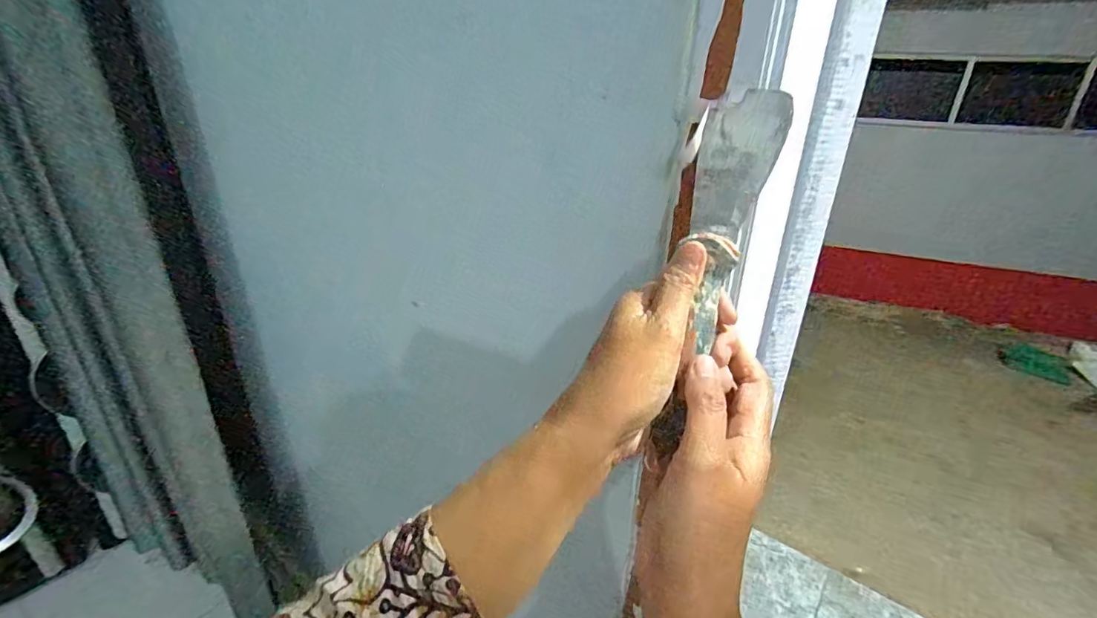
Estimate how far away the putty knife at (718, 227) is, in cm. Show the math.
Edges: (781, 89), (655, 451)
True size across the line of sight ≈ 20.6 cm
Apparent size = √((781 − 655)² + (451 − 89)²) = 383 px
Focal length ≈ 500 px
Distance = focal length × true size ÷ apparent size = 500 × 20.6 ÷ 383 = 26.9 cm
